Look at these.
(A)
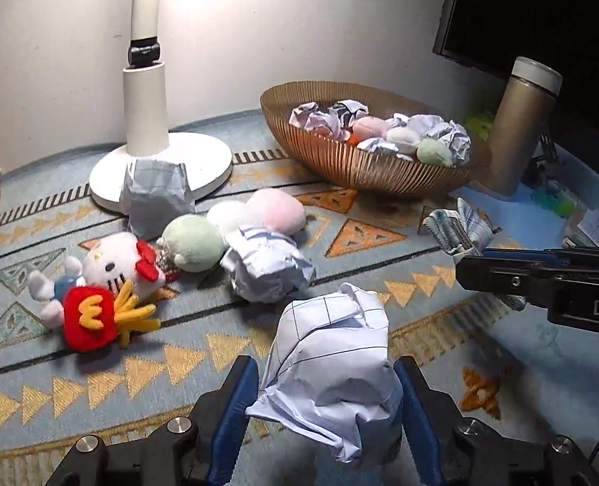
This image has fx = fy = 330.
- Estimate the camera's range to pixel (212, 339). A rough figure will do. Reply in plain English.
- From the viewpoint of this photo, pixel (212, 339) is 19 cm away.
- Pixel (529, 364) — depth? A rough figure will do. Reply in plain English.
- From the viewpoint of this photo, pixel (529, 364) is 19 cm away.
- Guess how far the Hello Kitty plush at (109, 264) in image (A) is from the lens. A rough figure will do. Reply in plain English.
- The camera depth at the Hello Kitty plush at (109, 264) in image (A) is 17 cm.
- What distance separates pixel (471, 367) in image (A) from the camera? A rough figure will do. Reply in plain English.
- Pixel (471, 367) in image (A) is at a depth of 18 cm.
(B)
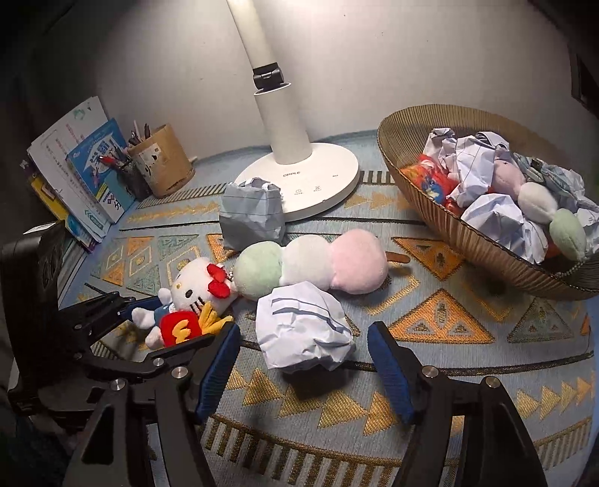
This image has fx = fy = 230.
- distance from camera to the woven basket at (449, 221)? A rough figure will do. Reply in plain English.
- The distance between the lens and the woven basket at (449, 221) is 10 cm.
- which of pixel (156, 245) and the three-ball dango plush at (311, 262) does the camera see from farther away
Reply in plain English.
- In terms of distance to the camera, between pixel (156, 245) and the three-ball dango plush at (311, 262) the larger belongs to pixel (156, 245).
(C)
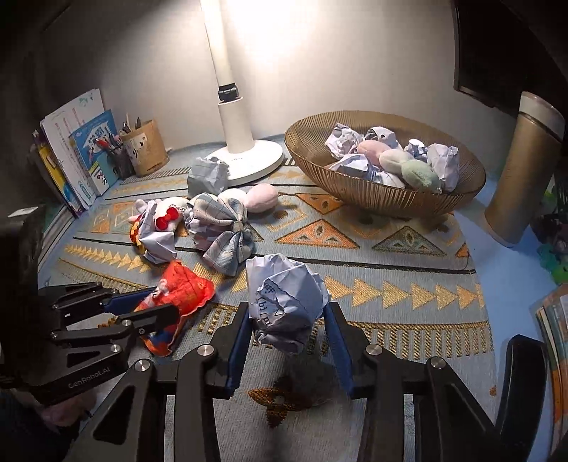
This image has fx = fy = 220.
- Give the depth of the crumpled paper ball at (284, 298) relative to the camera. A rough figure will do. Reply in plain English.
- The crumpled paper ball at (284, 298) appears at a camera distance of 10 cm.
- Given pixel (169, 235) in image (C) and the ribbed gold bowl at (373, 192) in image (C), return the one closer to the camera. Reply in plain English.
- Measured from the camera, the closer of pixel (169, 235) in image (C) and the ribbed gold bowl at (373, 192) in image (C) is the ribbed gold bowl at (373, 192) in image (C).
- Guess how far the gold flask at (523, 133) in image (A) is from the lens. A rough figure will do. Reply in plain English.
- Along the camera's viewing axis, the gold flask at (523, 133) in image (A) is 33 cm out.
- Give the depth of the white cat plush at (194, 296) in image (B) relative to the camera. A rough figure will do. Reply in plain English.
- The white cat plush at (194, 296) in image (B) lies at roughly 16 cm from the camera.
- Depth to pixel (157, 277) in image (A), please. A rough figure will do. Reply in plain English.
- Measured from the camera, pixel (157, 277) in image (A) is 19 cm away.
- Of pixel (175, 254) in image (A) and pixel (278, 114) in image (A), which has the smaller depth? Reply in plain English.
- Of pixel (175, 254) in image (A) and pixel (278, 114) in image (A), the one in front from the camera's view is pixel (175, 254) in image (A).
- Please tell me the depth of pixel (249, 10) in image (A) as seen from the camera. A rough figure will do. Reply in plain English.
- The estimated depth of pixel (249, 10) in image (A) from the camera is 33 cm.
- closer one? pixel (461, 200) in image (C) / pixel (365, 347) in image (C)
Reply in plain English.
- Of pixel (461, 200) in image (C) and pixel (365, 347) in image (C), the camera is closer to pixel (365, 347) in image (C).
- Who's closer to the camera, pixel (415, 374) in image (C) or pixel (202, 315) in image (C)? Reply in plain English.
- Pixel (415, 374) in image (C) and pixel (202, 315) in image (C) differ in depth, and the closer of them is pixel (415, 374) in image (C).
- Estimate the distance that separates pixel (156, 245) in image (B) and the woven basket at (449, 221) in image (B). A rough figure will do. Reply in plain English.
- Pixel (156, 245) in image (B) and the woven basket at (449, 221) in image (B) are 33 cm apart.
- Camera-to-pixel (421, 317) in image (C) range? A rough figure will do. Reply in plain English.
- The camera is separated from pixel (421, 317) in image (C) by 15 cm.
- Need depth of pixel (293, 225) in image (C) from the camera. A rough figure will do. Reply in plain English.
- Along the camera's viewing axis, pixel (293, 225) in image (C) is 24 cm out.
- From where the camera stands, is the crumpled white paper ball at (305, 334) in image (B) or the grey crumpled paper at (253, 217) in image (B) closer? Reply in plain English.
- Of the crumpled white paper ball at (305, 334) in image (B) and the grey crumpled paper at (253, 217) in image (B), the camera is closer to the crumpled white paper ball.
